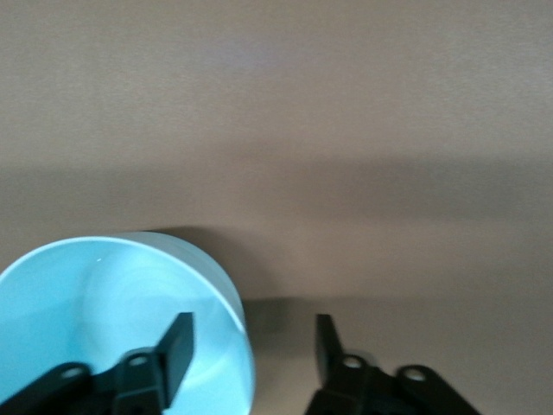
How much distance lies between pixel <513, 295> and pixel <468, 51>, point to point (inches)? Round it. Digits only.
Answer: 5
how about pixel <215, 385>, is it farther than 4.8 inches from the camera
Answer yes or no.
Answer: yes
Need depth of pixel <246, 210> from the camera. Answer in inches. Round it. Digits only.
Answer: 7
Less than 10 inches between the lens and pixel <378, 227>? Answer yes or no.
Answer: yes
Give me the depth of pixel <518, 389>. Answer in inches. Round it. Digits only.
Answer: 7
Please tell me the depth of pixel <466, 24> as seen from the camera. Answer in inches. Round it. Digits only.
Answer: 6
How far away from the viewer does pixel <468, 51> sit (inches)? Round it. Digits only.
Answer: 6
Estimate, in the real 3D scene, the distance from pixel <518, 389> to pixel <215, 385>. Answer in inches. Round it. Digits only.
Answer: 6
